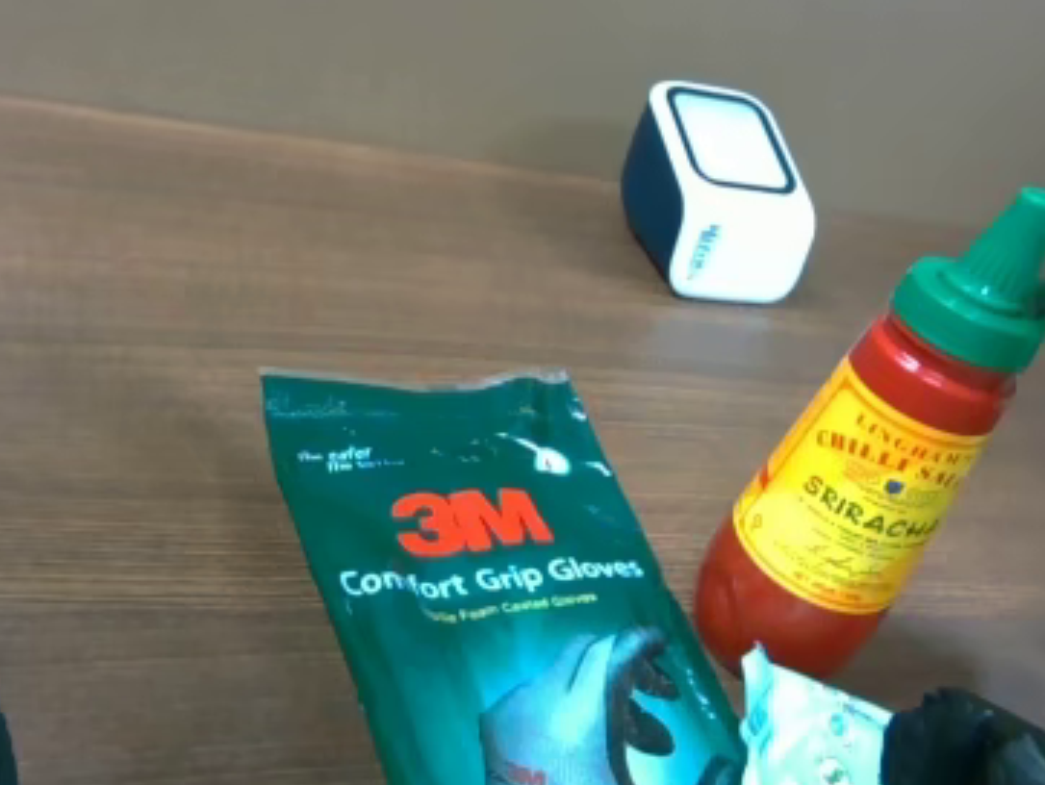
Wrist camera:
The range from the camera to the green round lid at (x=965, y=301) is 256 millimetres.
Width-wise, the bottle at (x=838, y=515) comes in at 48 millimetres.
The overall length of the bottle at (x=838, y=515) works out to 165 millimetres.
